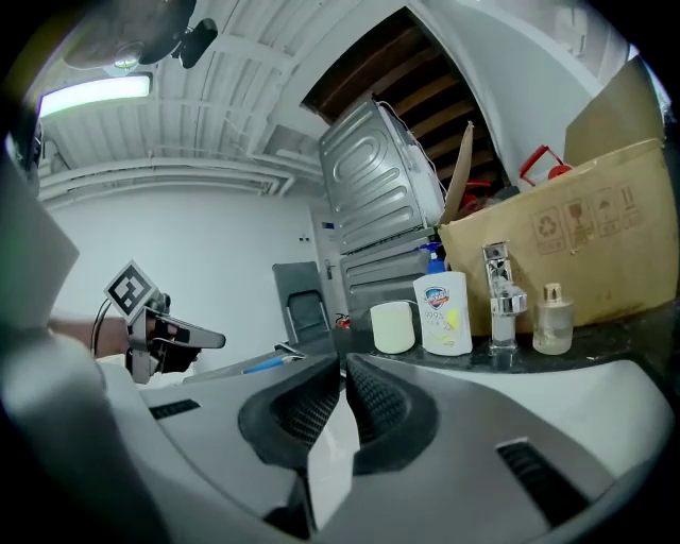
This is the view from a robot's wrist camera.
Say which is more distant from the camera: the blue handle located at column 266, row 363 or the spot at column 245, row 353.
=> From the camera's viewpoint, the farther of the blue handle located at column 266, row 363 and the spot at column 245, row 353 is the spot at column 245, row 353.
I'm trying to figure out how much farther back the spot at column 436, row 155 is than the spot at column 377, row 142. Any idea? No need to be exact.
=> Relative to the camera, the spot at column 436, row 155 is deeper than the spot at column 377, row 142 by 0.7 m.
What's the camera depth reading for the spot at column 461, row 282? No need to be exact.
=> The spot at column 461, row 282 sits 0.2 m from the camera.
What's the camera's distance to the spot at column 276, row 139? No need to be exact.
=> From the viewpoint of this photo, the spot at column 276, row 139 is 1.6 m away.
